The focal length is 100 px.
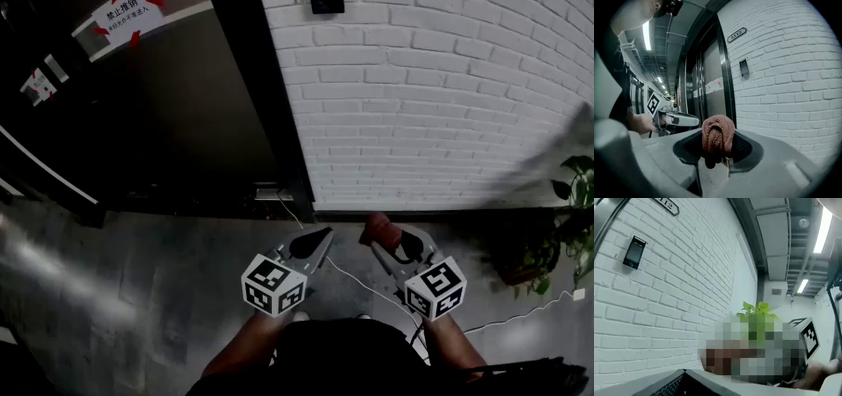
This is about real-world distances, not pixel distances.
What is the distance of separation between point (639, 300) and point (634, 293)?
0.040m

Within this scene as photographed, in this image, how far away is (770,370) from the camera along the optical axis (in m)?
0.136

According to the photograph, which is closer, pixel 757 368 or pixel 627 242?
pixel 757 368

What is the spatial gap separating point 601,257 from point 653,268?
0.250 meters

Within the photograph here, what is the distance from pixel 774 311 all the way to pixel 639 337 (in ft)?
13.136

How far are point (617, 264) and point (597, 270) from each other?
0.090m

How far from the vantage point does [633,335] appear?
0.354 meters

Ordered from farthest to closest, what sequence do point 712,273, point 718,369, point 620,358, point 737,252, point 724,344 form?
1. point 737,252
2. point 712,273
3. point 620,358
4. point 724,344
5. point 718,369

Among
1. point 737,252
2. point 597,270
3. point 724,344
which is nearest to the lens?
point 724,344

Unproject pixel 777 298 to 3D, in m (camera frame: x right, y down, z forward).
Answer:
(2.148, -0.026, 3.789)

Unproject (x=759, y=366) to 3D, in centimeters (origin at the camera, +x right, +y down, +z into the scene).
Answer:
(6.8, 9.7, 13.6)

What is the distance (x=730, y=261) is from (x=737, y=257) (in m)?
0.374

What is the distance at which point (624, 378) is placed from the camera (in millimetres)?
265

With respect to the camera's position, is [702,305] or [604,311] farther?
[702,305]

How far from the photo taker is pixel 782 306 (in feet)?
12.277

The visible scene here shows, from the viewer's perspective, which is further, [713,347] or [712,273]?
[712,273]

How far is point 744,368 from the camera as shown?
0.438 ft

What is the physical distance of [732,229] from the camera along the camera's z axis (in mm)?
1646

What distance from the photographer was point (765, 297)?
3.739 meters

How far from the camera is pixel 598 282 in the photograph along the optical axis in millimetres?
240

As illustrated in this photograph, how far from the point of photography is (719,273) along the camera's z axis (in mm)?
1153

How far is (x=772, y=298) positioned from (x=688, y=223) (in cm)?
373.4

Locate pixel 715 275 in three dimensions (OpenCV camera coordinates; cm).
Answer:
(-2.0, -20.9, 106.9)
